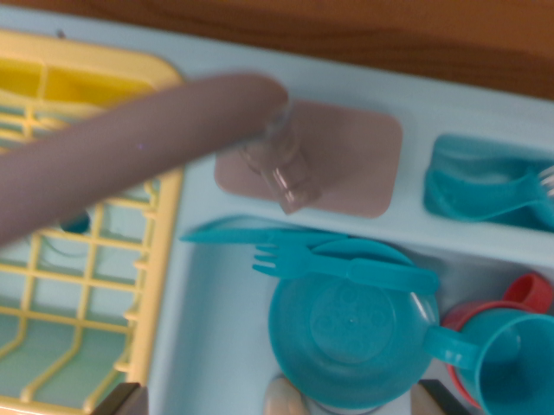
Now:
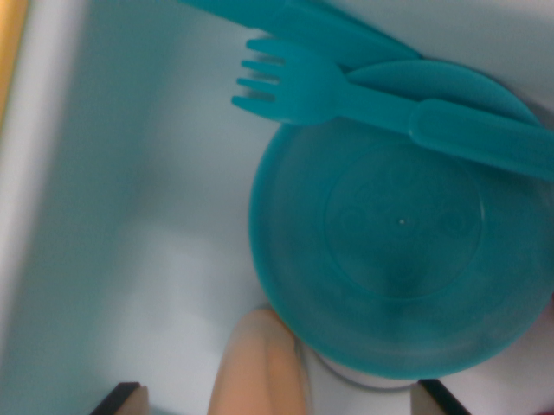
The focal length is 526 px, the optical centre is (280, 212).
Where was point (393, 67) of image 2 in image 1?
[334, 244]
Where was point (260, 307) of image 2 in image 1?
[278, 376]
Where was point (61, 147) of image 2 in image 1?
[182, 319]
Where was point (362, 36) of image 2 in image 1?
[316, 235]
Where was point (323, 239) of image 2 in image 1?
[310, 336]
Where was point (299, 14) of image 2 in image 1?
[284, 233]
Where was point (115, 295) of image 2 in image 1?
[198, 381]
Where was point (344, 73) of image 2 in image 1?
[310, 249]
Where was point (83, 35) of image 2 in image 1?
[190, 269]
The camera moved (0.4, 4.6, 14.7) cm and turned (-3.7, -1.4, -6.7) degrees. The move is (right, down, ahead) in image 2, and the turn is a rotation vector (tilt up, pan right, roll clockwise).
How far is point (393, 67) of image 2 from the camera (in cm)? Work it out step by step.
Match in image 1: (334, 244)
Lens distortion: small
Without the rotation = (334, 244) rotated by (3.7, 1.4, 6.7) degrees = (345, 217)
Parallax in y = 217 - 67 = 150 px
Pixels from centre = 217 - 212 = 5 px
Depth = (focal length * move down - pixels from centre * move ahead) / parallax = (526 * 4.6 - 5 * 14.7) / 150 = (2419.6 - 73.5) / 150 = 2346.1 / 150 = 15.6 cm
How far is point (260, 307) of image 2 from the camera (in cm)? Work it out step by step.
Match in image 1: (278, 376)
Lens distortion: small
Without the rotation = (278, 376) rotated by (3.7, 1.4, 6.7) degrees = (274, 339)
Parallax in y = 339 - 307 = 32 px
Pixels from centre = 339 - 212 = 127 px
Depth = (focal length * move down - pixels from centre * move ahead) / parallax = (526 * 4.6 - 127 * 14.7) / 32 = (2419.6 - 1866.9) / 32 = 552.7 / 32 = 17.3 cm
